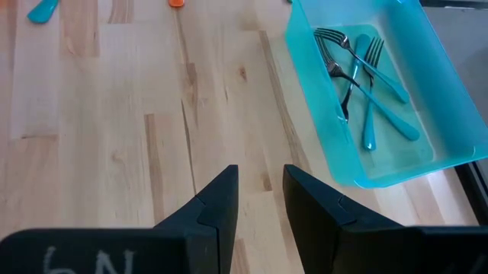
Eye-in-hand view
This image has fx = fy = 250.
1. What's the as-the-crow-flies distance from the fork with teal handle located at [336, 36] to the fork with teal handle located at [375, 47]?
6.6 centimetres
